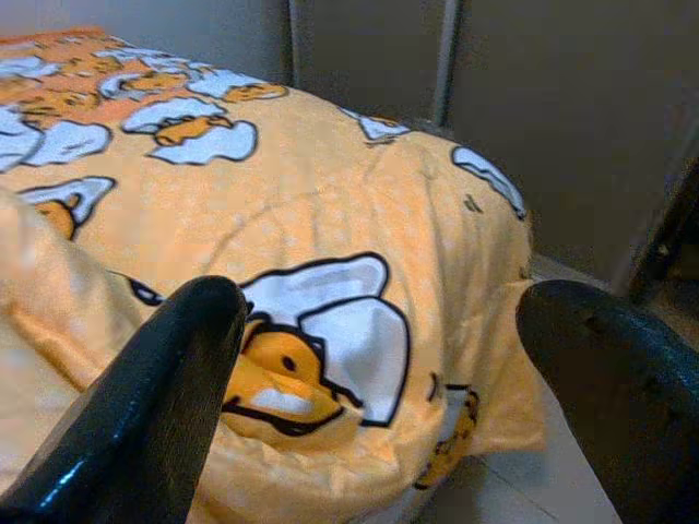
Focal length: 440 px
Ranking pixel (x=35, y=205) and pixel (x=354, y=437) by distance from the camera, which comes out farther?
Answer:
pixel (x=35, y=205)
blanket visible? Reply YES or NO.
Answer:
YES
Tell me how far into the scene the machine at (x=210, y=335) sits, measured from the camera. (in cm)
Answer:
not in the image
